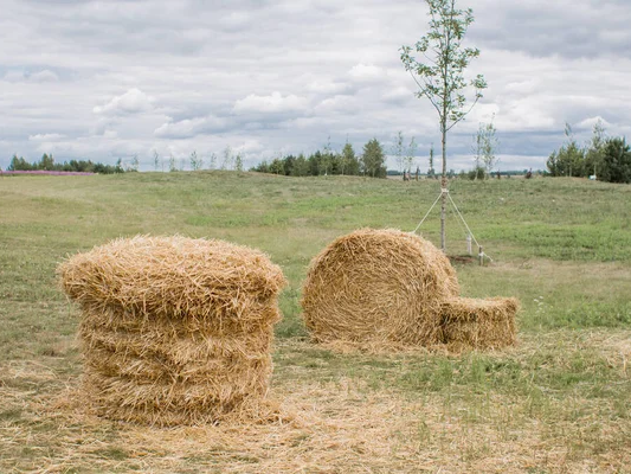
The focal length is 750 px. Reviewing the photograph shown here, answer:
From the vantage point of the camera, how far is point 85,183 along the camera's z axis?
150 feet

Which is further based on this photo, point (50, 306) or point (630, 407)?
point (50, 306)

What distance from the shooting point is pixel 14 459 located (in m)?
5.58

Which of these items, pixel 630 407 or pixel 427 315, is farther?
pixel 427 315

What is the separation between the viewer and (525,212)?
29.0m

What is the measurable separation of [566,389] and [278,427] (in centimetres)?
327

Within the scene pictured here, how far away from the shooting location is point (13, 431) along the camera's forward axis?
6.22 metres

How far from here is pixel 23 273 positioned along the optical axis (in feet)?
49.7

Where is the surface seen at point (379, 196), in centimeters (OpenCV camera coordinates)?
(303, -194, 3556)

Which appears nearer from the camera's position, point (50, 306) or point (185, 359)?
point (185, 359)

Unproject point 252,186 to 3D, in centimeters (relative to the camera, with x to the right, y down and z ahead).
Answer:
(-357, -286, 4250)

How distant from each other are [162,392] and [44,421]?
1.09m

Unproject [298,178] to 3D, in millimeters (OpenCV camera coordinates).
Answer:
(-1093, -3857, 49301)

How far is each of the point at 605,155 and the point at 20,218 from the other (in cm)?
4754

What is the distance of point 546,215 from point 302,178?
23338 mm

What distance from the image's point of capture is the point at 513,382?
318 inches

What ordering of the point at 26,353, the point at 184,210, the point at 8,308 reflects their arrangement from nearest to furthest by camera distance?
the point at 26,353
the point at 8,308
the point at 184,210

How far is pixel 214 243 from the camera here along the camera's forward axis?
7.31 meters

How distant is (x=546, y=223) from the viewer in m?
26.2

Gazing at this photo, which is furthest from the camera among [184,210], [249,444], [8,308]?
[184,210]

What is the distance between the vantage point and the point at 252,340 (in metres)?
6.83

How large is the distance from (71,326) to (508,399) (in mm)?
6516

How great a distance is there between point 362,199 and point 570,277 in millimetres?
17987
